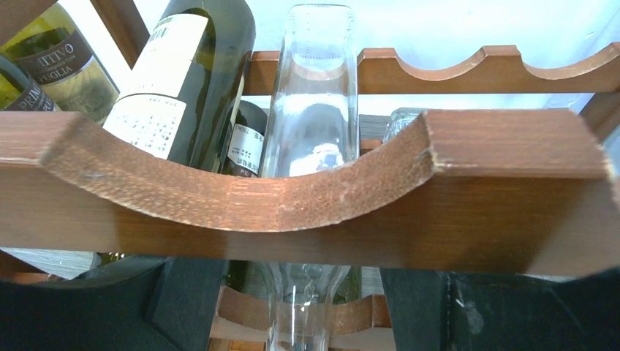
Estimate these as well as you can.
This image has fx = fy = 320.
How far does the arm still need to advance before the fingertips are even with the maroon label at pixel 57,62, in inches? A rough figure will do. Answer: 7 inches
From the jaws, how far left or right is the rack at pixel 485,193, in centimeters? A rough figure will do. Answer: Right 3 centimeters
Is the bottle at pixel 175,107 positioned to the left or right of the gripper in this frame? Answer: Left
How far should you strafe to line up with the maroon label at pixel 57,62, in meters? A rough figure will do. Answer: Left 0.21 meters
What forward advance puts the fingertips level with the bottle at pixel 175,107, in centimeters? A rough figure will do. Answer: 7 centimeters
